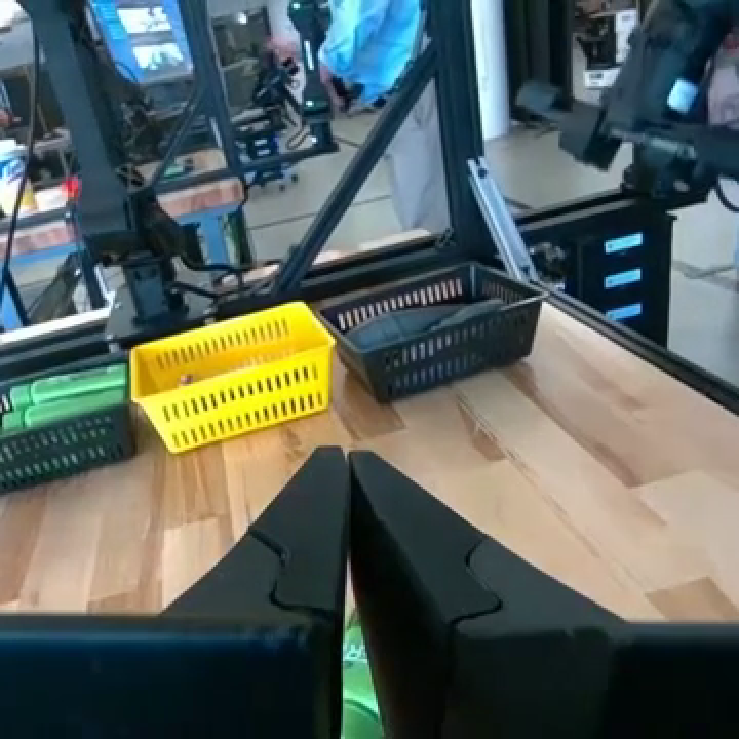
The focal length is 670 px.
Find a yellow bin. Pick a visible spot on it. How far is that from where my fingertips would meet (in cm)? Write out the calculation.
Where the fingertips would meet: pixel (345, 491), depth ≈ 11.0 cm
Yellow bin: pixel (230, 378), depth ≈ 48.3 cm
Forward = object depth - fingertip depth = 48.3 - 11.0 = 37.3 cm
Right of the fingertips ≈ -4.8 cm
Down from the fingertips ≈ -1.7 cm
Straight-line distance = √(forward² + right² + down²) = √(37.3² + (-4.8)² + (-1.7)²) = 37.6 cm
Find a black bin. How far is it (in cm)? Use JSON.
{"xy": [428, 360], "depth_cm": 50.3}
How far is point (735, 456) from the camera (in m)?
0.373
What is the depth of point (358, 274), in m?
0.744
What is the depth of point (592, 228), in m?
0.757
